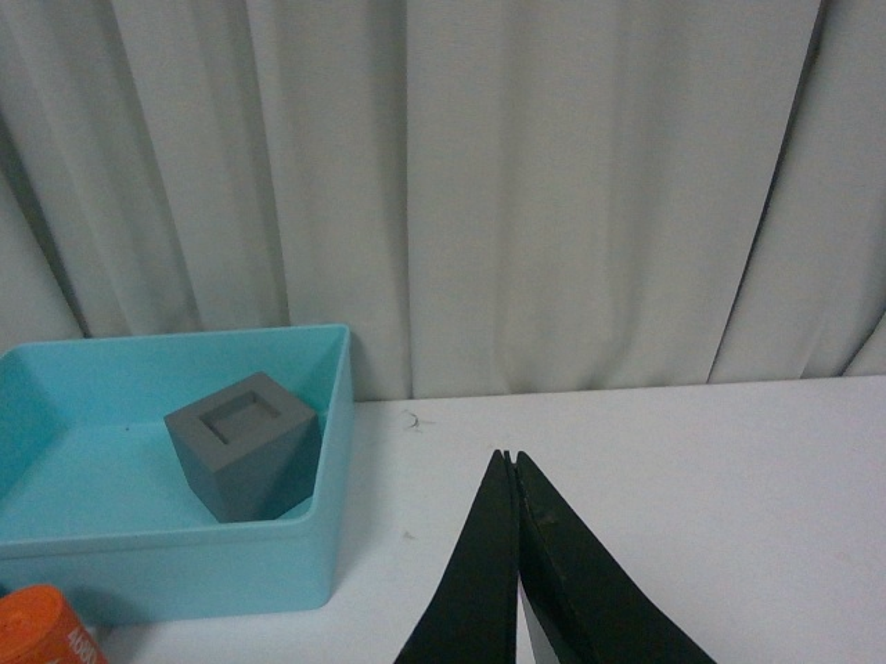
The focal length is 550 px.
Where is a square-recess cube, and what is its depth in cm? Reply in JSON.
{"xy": [247, 441], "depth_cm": 41.8}
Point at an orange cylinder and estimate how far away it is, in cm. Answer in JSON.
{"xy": [42, 630], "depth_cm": 29.6}
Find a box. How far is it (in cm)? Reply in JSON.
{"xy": [69, 471], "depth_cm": 51.2}
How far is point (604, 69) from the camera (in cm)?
41.7
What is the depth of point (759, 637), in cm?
36.8
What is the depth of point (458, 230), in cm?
46.9
